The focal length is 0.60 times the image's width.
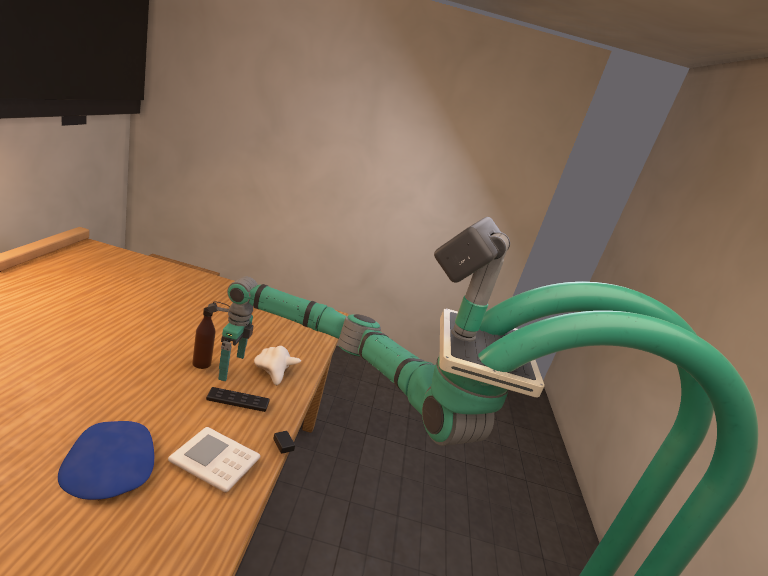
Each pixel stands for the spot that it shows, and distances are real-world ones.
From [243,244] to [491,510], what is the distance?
2288mm

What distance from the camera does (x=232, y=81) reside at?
2.894m

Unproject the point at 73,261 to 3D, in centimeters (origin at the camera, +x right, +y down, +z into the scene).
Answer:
(-141.9, -12.1, 214.0)

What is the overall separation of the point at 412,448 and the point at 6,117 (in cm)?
257.9

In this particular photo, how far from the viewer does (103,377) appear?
1519mm

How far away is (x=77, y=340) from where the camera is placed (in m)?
1.651

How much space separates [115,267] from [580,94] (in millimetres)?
2643

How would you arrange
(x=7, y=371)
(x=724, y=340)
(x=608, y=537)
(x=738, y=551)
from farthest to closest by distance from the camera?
(x=724, y=340) → (x=738, y=551) → (x=7, y=371) → (x=608, y=537)

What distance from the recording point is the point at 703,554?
1.745 m

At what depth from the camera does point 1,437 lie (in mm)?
1226

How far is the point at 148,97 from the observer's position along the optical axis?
2.990 meters

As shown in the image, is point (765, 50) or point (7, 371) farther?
point (765, 50)

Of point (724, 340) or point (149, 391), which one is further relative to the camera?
point (724, 340)

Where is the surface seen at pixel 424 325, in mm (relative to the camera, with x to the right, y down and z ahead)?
(289, 268, 3348)

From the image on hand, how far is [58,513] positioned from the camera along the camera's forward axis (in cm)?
108.4

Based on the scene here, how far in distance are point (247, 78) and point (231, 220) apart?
3.014 ft

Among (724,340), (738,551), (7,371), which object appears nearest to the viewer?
(7,371)

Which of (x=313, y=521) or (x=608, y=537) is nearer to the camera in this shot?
(x=608, y=537)

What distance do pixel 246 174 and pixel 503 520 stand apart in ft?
8.395

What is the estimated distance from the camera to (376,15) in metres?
2.671

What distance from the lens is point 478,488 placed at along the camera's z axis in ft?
8.324

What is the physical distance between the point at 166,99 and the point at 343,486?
2.569m

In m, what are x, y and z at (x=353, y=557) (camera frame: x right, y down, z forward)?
(-0.129, 1.142, 1.986)
